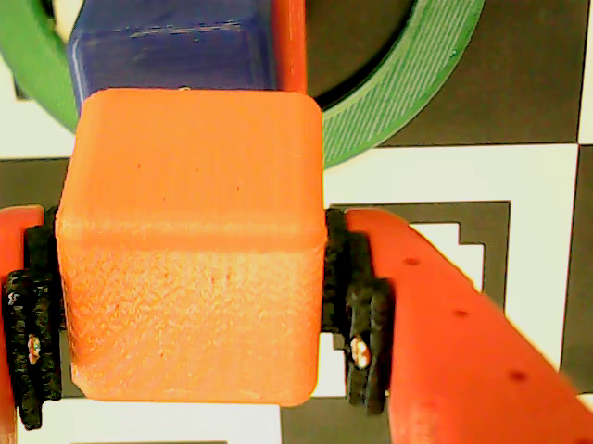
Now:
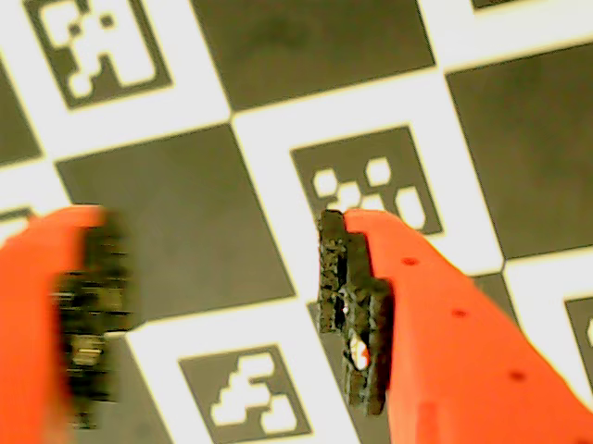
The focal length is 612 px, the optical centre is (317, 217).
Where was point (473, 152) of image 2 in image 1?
hidden
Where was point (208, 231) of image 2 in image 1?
hidden
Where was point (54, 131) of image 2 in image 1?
out of view
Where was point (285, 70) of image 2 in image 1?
hidden
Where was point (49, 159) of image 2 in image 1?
out of view
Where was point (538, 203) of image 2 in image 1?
hidden
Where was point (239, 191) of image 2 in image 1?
hidden
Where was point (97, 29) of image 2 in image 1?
out of view
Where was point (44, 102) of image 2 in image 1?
out of view
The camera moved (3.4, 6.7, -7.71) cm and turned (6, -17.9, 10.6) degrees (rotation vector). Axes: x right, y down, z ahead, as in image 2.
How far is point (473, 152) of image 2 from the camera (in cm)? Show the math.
Match in image 1: hidden, so can't triangulate
Depth: about 28.0 cm
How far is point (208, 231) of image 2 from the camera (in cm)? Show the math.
Match in image 1: hidden, so can't triangulate
Depth: about 31.9 cm
